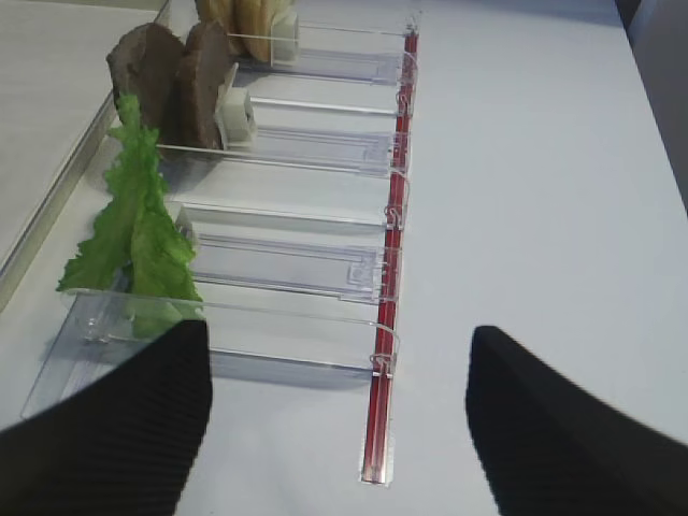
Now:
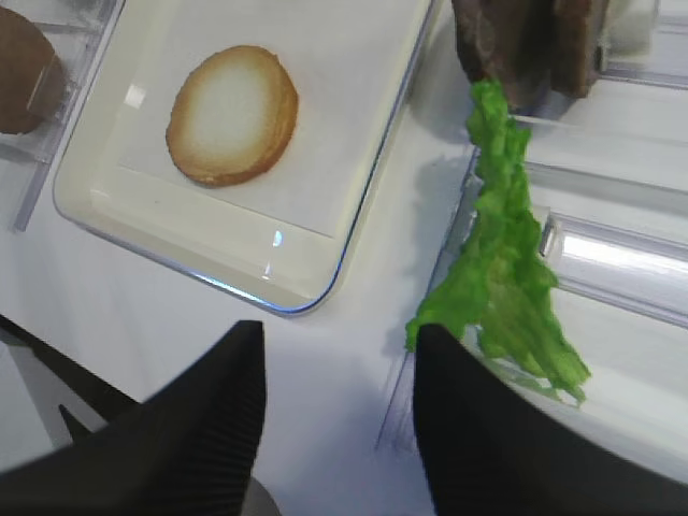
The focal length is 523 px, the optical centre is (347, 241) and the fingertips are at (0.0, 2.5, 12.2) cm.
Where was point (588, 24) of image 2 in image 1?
[196, 86]
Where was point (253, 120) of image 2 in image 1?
out of view
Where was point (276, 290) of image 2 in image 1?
out of view
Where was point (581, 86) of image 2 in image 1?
[200, 135]
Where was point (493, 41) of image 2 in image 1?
[139, 97]
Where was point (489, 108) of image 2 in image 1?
[130, 115]
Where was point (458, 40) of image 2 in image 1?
[114, 94]
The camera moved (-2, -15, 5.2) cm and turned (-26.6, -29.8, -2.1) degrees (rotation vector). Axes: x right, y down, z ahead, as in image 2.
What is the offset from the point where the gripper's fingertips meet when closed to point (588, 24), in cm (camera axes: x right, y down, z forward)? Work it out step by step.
In image 1: (196, 86)
Lens distortion: small
Corrected for the turn = (196, 86) rotated by (26.6, 29.8, 2.1) degrees = (490, -251)
Disparity in y = -251 − 24 = -275 px
Pixels from centre = -251 − 241 = -492 px
Depth = (focal length × move down − pixels from centre × move ahead) ÷ disparity = (523 × (-15) − (-492) × 5.2) ÷ (-275) = (-7845 − (-2558.4)) ÷ (-275) = -5286.6 ÷ (-275) = 19.2 cm
Right of the camera = (x − centre x) × depth ÷ focal length = (588 − 347) × 19.2 ÷ 523 = 8.8 cm
Down from the camera = (y − centre y) × depth ÷ focal length = (24 − 241) × 19.2 ÷ 523 = -8.0 cm
Offset = (right, down, depth) − fingertips = (8.8, -8.0, 19.2) − (0.0, 2.5, 12.2) = (8.8, -10.5, 7.0) cm
Between the fingers? no
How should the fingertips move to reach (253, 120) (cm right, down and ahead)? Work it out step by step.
In image 1: out of view, so can't triangulate
Estimated depth ≈ 32.9 cm
Right of the camera = (x − centre x) × depth ÷ focal length = (253 − 347) × 32.9 ÷ 523 = -5.9 cm
Down from the camera = (y − centre y) × depth ÷ focal length = (120 − 241) × 32.9 ÷ 523 = -7.6 cm
Offset = (right, down, depth) − fingertips = (-5.9, -7.6, 32.9) − (0.0, 2.5, 12.2) = (-5.9, -10.1, 20.7) cm
Between the fingers? no
